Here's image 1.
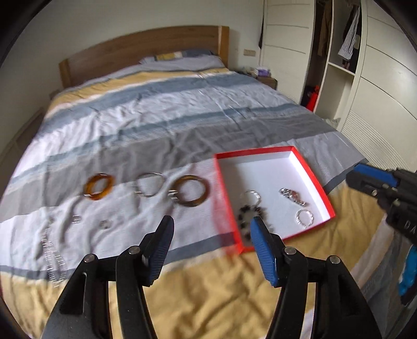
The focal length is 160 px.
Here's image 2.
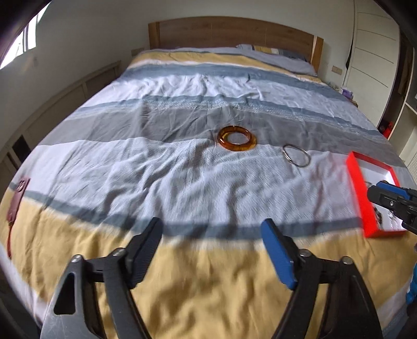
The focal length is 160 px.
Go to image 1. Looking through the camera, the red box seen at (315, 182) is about 29.8 centimetres away.
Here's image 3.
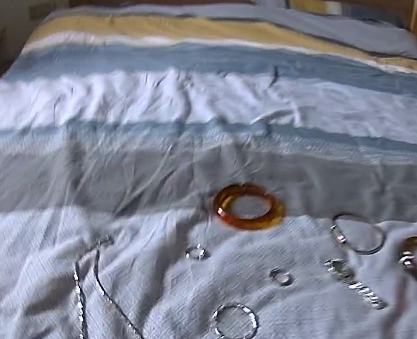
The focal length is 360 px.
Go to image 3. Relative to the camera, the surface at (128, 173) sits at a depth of 48.8 centimetres.
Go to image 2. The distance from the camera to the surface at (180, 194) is 23.5 centimetres.
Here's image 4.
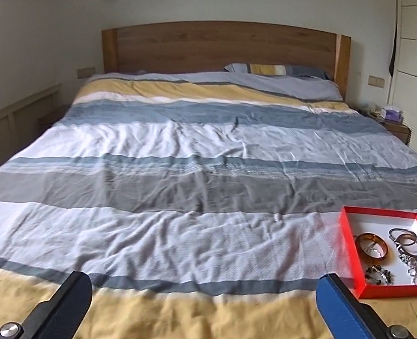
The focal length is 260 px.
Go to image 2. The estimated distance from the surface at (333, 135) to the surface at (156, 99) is 58.8 centimetres.
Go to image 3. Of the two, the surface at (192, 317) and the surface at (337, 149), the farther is the surface at (337, 149).
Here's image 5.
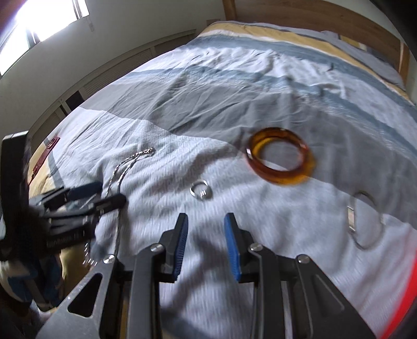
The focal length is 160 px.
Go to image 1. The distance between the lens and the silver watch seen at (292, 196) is 31.0 centimetres.
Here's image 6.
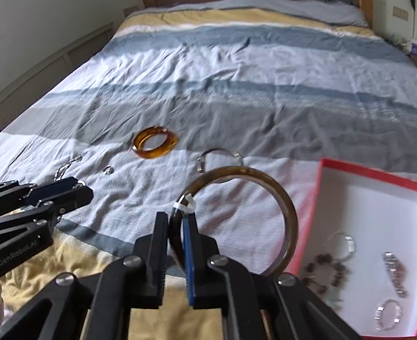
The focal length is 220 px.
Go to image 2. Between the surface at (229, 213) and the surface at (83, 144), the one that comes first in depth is the surface at (229, 213).
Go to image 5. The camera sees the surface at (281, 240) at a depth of 11.7 centimetres.
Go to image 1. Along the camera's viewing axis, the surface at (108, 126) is 51.0 centimetres out.
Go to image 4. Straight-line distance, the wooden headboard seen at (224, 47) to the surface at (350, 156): 129.3 centimetres.
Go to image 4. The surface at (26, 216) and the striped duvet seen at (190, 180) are 40.1 centimetres apart.
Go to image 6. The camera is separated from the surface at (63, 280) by 6.0 centimetres.
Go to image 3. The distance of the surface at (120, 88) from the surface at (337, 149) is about 50.2 centimetres.
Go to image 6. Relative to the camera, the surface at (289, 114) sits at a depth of 40.4 centimetres.
